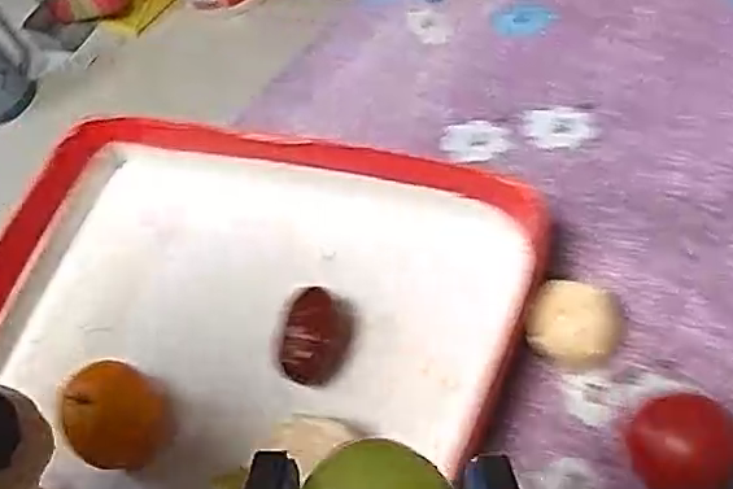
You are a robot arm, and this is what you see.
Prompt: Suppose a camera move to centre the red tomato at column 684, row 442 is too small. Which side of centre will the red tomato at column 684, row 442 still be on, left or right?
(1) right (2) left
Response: 1

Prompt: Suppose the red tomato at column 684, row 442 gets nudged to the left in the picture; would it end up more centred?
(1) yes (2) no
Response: 1

